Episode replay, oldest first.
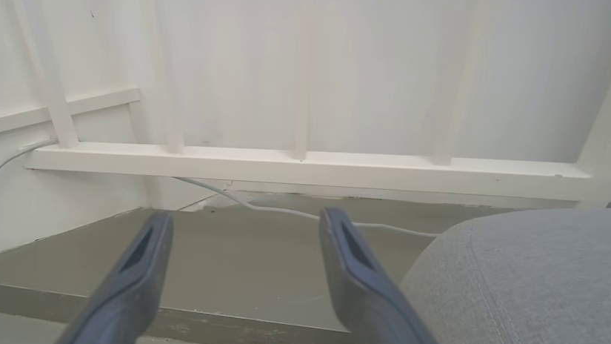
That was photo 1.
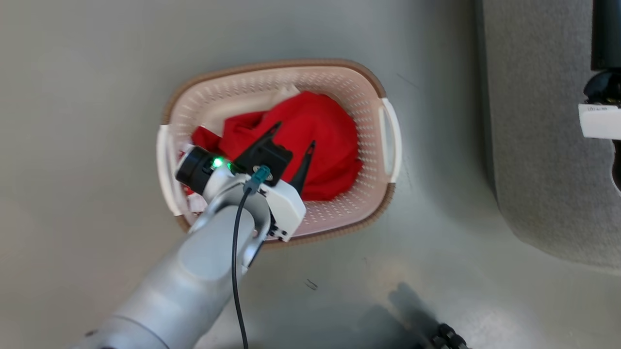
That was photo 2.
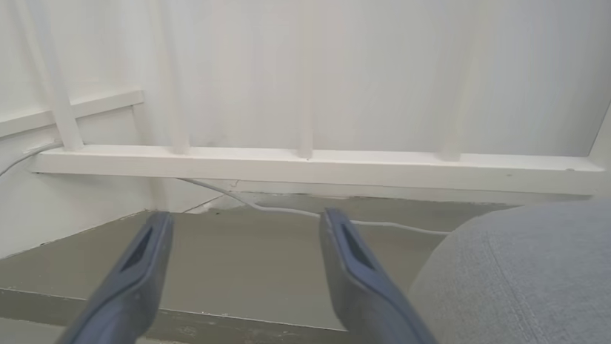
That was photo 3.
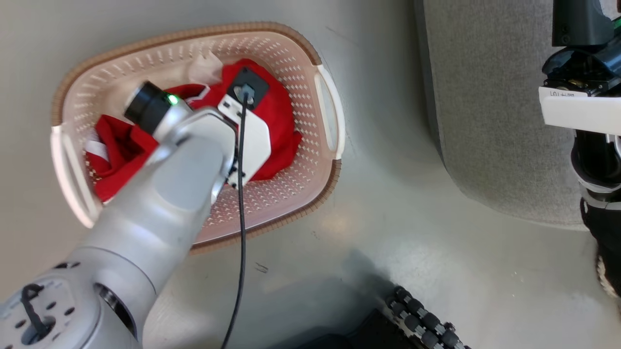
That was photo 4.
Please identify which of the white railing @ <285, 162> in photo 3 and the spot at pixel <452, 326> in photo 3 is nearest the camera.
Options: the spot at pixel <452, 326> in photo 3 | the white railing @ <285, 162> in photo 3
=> the spot at pixel <452, 326> in photo 3
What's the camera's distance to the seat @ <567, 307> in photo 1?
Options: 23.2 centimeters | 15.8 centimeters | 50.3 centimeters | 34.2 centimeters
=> 23.2 centimeters
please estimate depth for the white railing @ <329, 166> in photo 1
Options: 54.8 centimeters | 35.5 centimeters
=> 54.8 centimeters
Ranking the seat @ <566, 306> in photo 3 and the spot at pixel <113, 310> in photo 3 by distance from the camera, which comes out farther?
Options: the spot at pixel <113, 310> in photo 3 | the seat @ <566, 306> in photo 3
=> the seat @ <566, 306> in photo 3
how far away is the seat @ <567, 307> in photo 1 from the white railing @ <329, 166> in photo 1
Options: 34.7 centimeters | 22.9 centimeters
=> 34.7 centimeters
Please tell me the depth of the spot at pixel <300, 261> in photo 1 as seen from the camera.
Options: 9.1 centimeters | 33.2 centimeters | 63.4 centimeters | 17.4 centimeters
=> 63.4 centimeters
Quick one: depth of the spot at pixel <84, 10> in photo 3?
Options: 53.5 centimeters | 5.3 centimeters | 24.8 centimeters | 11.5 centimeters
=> 53.5 centimeters
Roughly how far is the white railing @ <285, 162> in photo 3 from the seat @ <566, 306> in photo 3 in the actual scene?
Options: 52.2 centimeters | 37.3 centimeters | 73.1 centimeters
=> 37.3 centimeters
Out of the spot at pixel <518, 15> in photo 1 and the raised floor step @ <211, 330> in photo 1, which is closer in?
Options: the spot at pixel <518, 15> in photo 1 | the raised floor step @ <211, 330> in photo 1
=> the raised floor step @ <211, 330> in photo 1
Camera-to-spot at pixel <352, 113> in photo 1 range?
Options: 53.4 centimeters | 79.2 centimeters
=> 79.2 centimeters
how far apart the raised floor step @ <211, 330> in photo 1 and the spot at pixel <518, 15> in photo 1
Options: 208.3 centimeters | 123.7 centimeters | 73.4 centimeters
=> 73.4 centimeters
